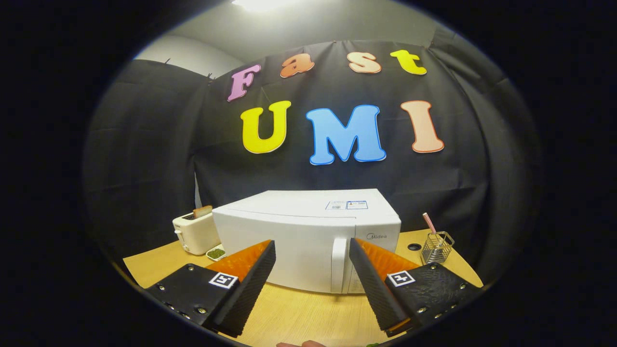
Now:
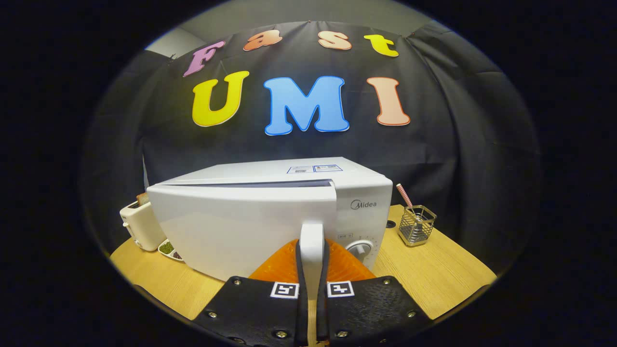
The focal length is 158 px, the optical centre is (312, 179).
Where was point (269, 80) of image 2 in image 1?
[310, 111]
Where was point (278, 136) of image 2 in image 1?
[322, 165]
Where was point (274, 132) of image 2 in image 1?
[318, 162]
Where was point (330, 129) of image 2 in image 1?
[369, 159]
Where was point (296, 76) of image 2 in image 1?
[334, 107]
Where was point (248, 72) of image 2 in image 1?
[289, 102]
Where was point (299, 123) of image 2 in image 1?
[340, 154]
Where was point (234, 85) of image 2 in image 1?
[278, 115]
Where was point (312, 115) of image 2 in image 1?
[352, 146]
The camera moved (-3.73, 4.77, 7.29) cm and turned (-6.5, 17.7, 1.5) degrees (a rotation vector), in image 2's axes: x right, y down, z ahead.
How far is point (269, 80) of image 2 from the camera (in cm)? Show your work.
In image 1: (310, 111)
Lens distortion: too large to triangulate
Estimated depth ≈ 54.8 cm
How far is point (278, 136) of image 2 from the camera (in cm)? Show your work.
In image 1: (322, 165)
Lens distortion: too large to triangulate
Estimated depth ≈ 60.2 cm
